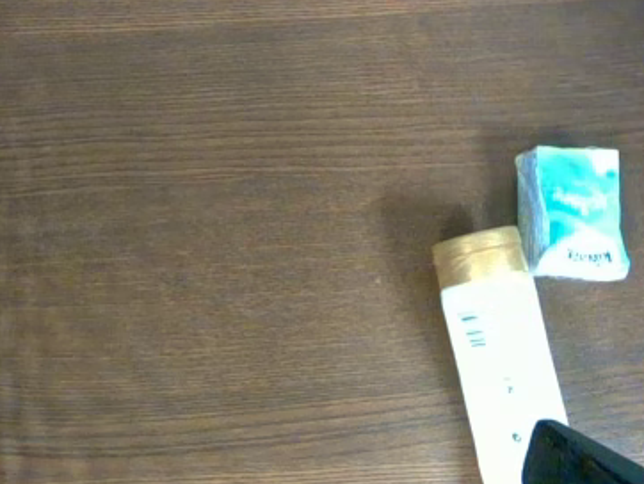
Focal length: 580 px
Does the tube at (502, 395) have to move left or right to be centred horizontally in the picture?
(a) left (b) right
a
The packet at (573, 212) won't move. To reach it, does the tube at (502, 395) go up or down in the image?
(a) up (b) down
a
